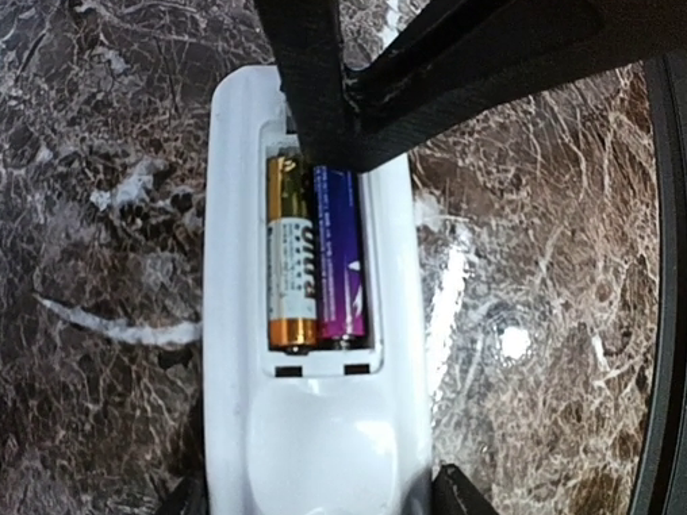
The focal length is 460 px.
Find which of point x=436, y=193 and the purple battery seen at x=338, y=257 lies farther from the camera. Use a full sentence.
Of the pair point x=436, y=193 and the purple battery seen at x=338, y=257, the one farther out is point x=436, y=193.

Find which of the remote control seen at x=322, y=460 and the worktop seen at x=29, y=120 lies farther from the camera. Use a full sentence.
Of the pair the remote control seen at x=322, y=460 and the worktop seen at x=29, y=120, the one farther out is the worktop.

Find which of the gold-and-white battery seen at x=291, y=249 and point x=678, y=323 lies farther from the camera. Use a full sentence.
Of the pair the gold-and-white battery seen at x=291, y=249 and point x=678, y=323, the one farther out is point x=678, y=323.

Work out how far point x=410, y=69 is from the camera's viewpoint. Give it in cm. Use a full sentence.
Point x=410, y=69 is at a depth of 8.4 centimeters.

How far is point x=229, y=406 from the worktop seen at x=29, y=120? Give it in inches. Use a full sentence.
The distance of point x=229, y=406 from the worktop seen at x=29, y=120 is about 4.1 inches.

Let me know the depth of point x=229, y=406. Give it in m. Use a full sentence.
Along the camera's viewing axis, point x=229, y=406 is 0.086 meters out.

